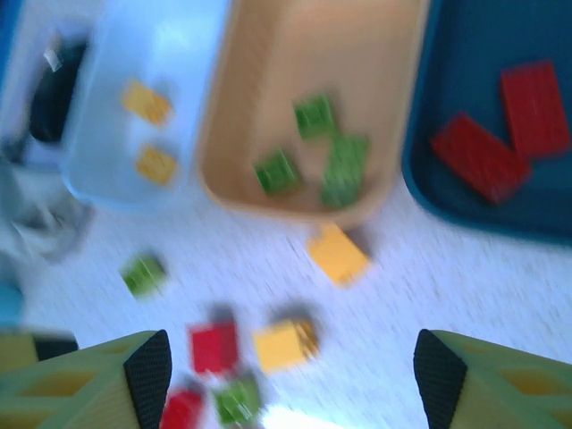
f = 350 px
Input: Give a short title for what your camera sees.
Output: Sorting coloured blocks into tubs
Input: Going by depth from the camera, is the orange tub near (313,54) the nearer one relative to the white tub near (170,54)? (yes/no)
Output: yes
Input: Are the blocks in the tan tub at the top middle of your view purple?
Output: No, they're green.
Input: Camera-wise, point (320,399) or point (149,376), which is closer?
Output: point (149,376)
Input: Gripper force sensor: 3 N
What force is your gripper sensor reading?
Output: 3 N
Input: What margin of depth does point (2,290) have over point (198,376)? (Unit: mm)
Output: 95mm
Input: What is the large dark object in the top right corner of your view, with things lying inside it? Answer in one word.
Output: Tub
